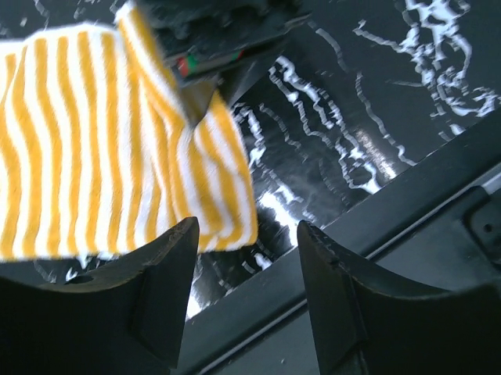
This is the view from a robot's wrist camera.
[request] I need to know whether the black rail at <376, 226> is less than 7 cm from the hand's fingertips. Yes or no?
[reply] no
